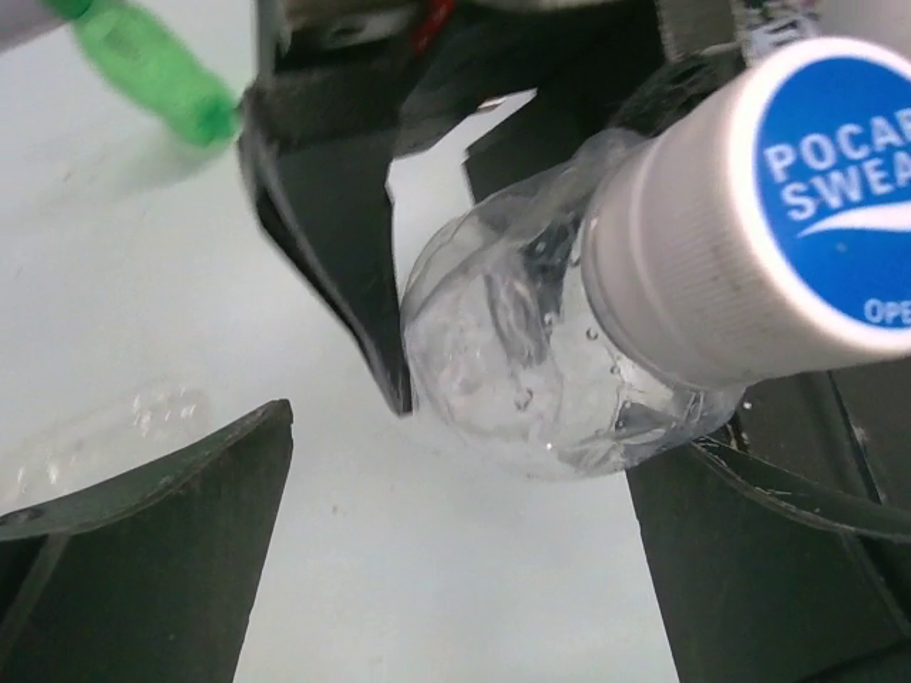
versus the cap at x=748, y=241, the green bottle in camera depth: farther
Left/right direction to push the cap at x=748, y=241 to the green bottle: left.
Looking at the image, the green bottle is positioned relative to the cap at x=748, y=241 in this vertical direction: up.
